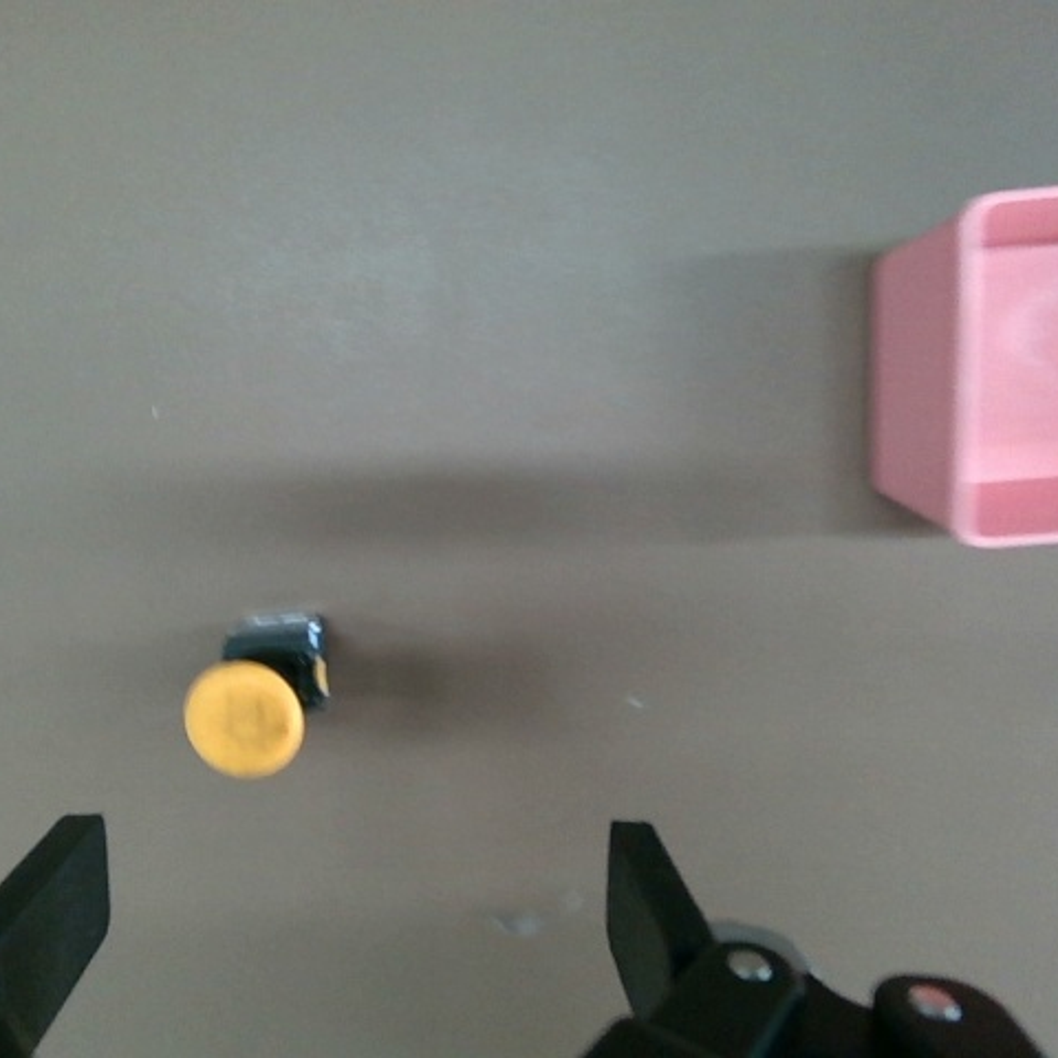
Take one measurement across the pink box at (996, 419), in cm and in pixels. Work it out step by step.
Physical span ≈ 10.9 cm
Opposite edges: (996, 195), (996, 545)
Span in the image = 545 - 195 = 350 px
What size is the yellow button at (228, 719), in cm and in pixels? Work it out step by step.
Physical span ≈ 3.9 cm
Opposite edges: (186, 719), (303, 719)
Span in the image = 303 - 186 = 117 px
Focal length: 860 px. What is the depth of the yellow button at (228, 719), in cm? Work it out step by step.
Depth = focal length × physical span / span in the image = 860 × 3.9 / 117 = 28.7 cm
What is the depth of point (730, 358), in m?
0.330
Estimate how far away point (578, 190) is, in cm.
32.0
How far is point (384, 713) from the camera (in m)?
0.359
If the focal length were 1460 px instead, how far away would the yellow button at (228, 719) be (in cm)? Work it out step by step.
Depth = focal length × physical span / span in the image = 1460 × 3.9 / 117 = 48.7 cm
